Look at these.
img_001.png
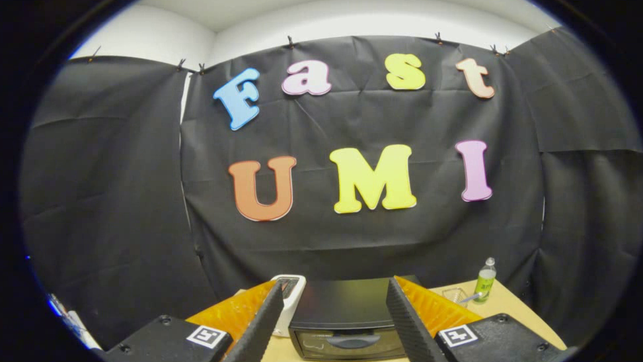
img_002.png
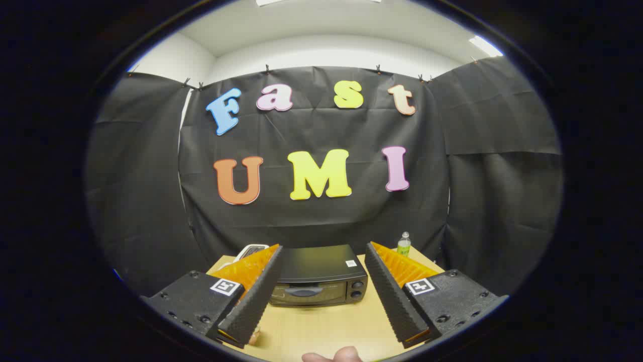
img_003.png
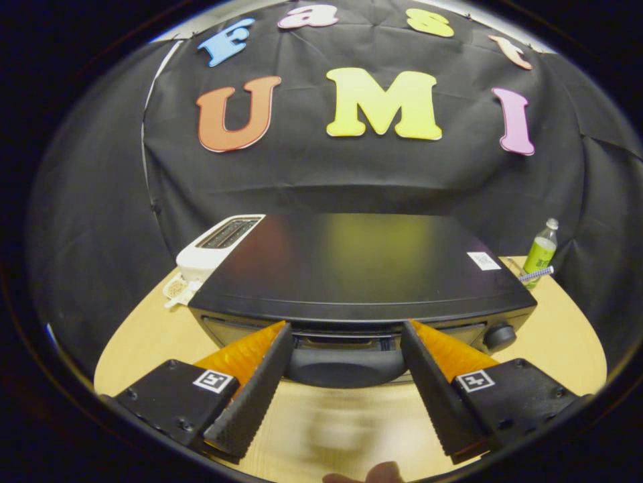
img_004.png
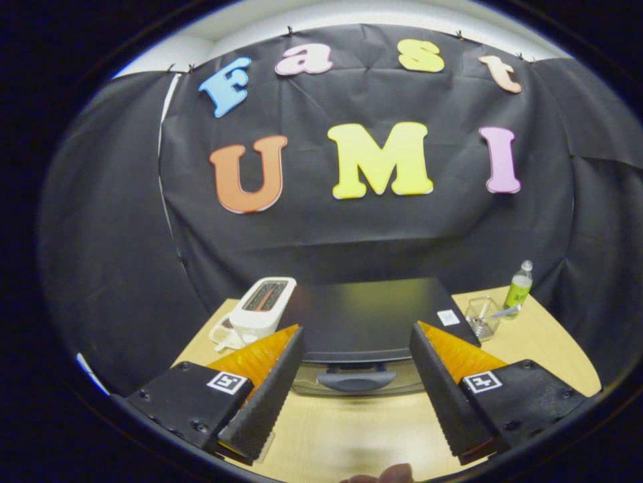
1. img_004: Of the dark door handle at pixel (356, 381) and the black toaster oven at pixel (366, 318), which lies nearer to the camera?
The dark door handle.
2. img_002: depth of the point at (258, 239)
86.0 cm.
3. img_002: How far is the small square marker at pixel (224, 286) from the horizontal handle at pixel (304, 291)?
39.4 cm.
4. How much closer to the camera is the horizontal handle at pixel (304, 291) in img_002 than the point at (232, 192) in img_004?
42.4 cm.
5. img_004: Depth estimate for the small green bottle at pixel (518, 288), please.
36.8 cm.
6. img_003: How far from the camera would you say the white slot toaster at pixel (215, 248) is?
32.8 cm.
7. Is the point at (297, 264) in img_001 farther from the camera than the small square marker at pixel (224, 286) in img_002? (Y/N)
Y.
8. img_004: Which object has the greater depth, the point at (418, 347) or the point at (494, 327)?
The point at (494, 327).
